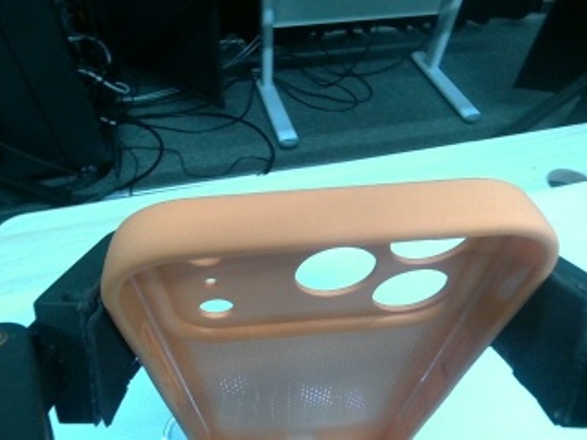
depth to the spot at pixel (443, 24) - 1.61 metres
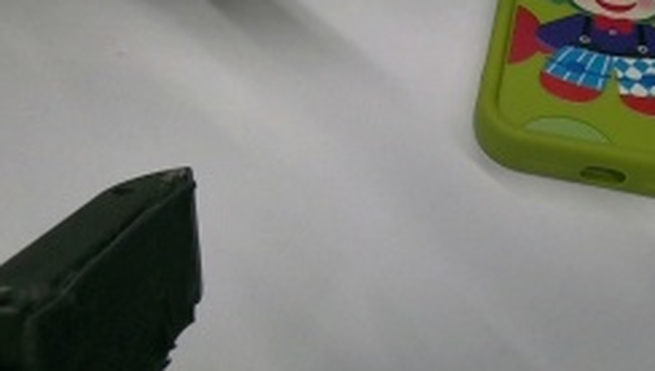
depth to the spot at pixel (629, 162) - 0.15 metres
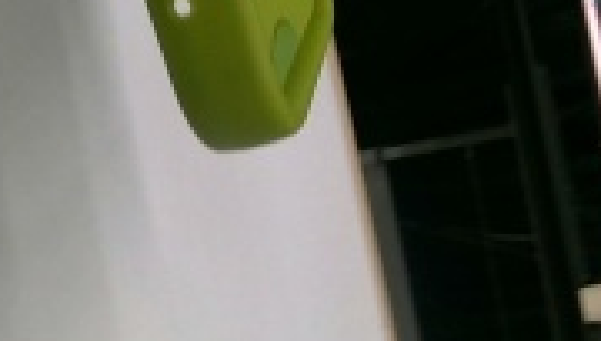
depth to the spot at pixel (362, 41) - 1.53 metres
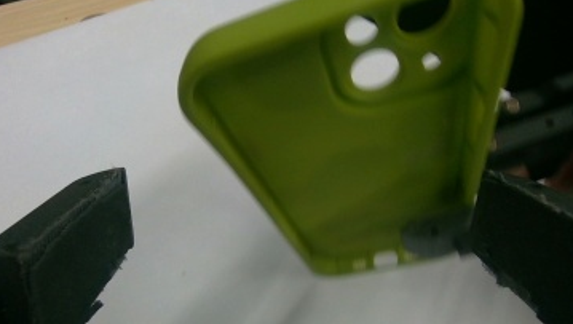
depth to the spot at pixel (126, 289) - 0.18 metres
